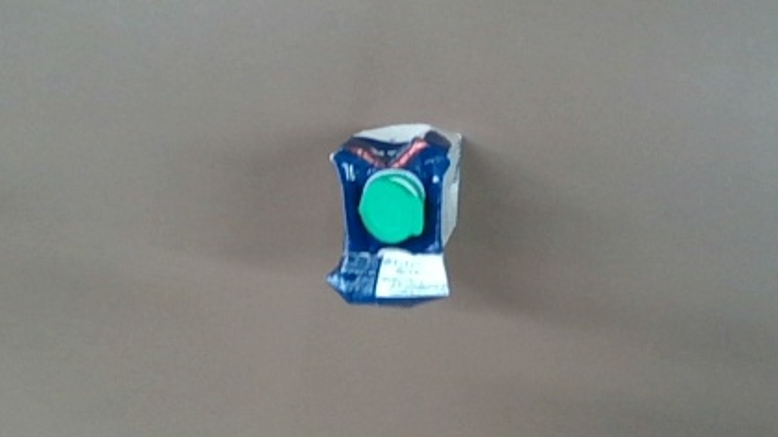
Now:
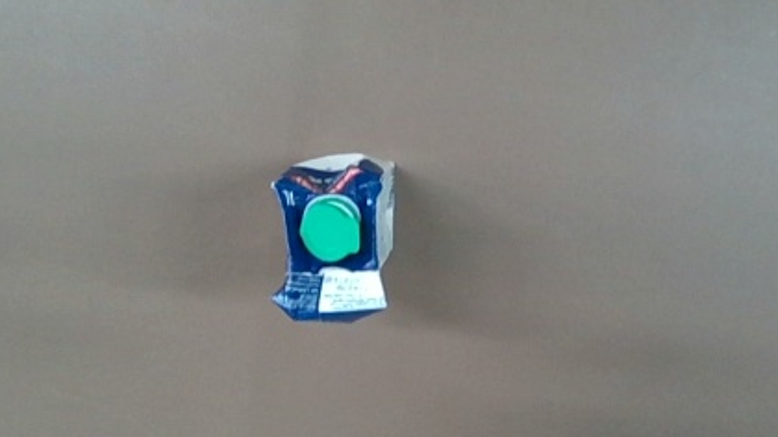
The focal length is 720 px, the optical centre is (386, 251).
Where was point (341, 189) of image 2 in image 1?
[405, 164]
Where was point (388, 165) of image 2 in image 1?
[455, 137]
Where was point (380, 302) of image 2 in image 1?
[442, 289]
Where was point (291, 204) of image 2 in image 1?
[351, 179]
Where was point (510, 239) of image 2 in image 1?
[582, 221]
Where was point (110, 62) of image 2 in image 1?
[168, 19]
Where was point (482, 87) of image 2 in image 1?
[561, 55]
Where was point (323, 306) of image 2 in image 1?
[380, 290]
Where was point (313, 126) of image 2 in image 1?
[377, 93]
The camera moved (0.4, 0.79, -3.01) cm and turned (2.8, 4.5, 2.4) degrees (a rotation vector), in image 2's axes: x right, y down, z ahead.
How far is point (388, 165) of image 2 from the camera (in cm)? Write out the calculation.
Same point in image 1: (455, 137)
Lens distortion: small
Corrected for the turn = (455, 137) rotated by (-2.8, -4.5, -2.4) degrees = (394, 172)
Disparity in y = 172 - 165 = 7 px, too small to triangulate
Depth: about 55.9 cm
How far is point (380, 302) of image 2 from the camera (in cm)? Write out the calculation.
Same point in image 1: (442, 289)
Lens distortion: small
Corrected for the turn = (442, 289) rotated by (-2.8, -4.5, -2.4) degrees = (388, 323)
Disparity in y = 323 - 302 = 21 px
Pixels from centre = 323 - 251 = 72 px
Depth = (focal length * move down - pixels from centre * move ahead) / disparity = (720 * 0.79 - 72 * (-3.01)) / 21 = (568.8 - (-216.72)) / 21 = 785.52 / 21 = 37.4 cm
